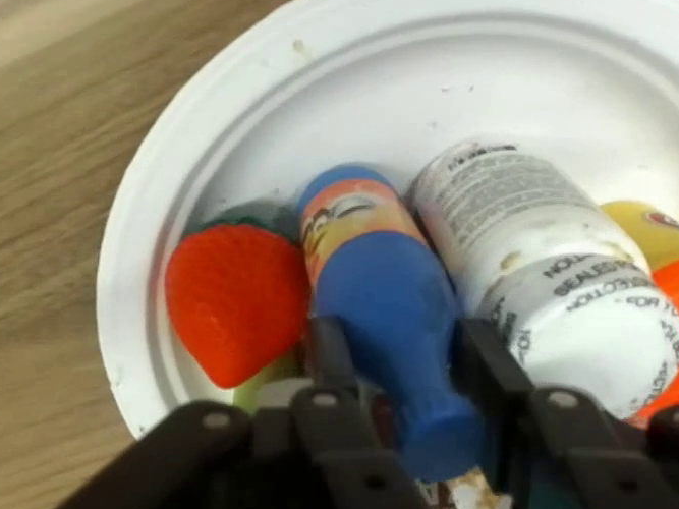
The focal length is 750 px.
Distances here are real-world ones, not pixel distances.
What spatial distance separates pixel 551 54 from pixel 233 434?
148mm

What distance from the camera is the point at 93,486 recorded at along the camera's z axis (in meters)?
0.100

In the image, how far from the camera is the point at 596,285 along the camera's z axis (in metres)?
0.160

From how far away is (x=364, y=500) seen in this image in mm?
94

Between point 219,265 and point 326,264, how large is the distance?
0.031 meters

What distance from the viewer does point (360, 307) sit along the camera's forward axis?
167mm

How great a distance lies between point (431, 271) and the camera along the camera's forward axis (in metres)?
0.177

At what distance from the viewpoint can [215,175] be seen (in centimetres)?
21.8

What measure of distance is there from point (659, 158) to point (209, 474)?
0.180 metres

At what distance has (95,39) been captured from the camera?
0.203 m

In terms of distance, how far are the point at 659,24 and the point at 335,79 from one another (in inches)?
3.31

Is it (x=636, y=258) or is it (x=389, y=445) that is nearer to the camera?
(x=389, y=445)

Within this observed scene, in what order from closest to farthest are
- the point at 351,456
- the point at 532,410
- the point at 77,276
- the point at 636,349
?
the point at 351,456 < the point at 532,410 < the point at 636,349 < the point at 77,276

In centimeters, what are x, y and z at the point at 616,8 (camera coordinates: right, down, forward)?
(7.0, -6.3, 19.9)

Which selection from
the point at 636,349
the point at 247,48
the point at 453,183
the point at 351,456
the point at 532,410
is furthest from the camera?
the point at 453,183

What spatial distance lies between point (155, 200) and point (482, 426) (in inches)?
4.31

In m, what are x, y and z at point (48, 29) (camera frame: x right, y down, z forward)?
(-0.080, -0.062, 0.200)

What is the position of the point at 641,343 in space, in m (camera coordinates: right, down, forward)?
(0.063, 0.019, 0.165)

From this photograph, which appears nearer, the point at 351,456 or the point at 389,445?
the point at 351,456

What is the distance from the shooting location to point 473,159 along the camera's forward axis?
0.221 m

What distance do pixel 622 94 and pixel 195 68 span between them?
0.397 ft

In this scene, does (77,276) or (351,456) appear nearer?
(351,456)

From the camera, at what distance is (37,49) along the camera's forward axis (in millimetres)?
202
